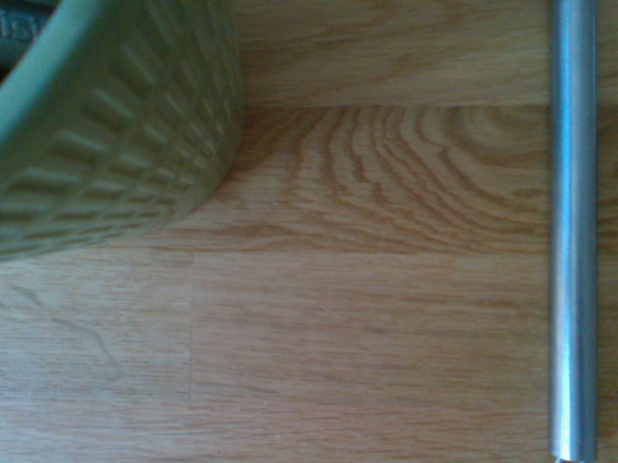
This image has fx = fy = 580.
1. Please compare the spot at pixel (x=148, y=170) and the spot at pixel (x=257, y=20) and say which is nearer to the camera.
spot at pixel (x=148, y=170)
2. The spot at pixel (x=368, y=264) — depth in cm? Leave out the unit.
19.6
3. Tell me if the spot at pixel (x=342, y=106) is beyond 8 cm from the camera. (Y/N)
Y
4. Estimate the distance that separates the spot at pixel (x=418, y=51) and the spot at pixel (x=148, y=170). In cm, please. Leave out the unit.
12.1
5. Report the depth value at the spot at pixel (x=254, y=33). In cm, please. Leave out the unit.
20.2
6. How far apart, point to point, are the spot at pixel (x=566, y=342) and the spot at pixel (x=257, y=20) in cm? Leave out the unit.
14.6
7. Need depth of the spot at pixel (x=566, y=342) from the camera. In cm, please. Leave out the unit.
18.3
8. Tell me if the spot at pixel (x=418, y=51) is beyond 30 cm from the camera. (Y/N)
N
